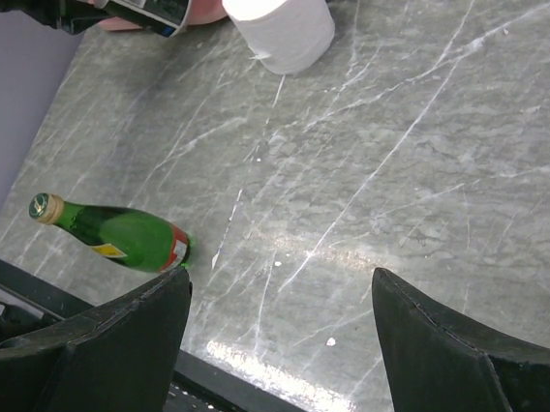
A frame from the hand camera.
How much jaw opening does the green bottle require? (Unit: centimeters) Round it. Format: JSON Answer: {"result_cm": 5}
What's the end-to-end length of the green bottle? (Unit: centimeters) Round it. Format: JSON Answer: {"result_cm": 19}
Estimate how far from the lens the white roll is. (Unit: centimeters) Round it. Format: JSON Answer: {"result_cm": 45}
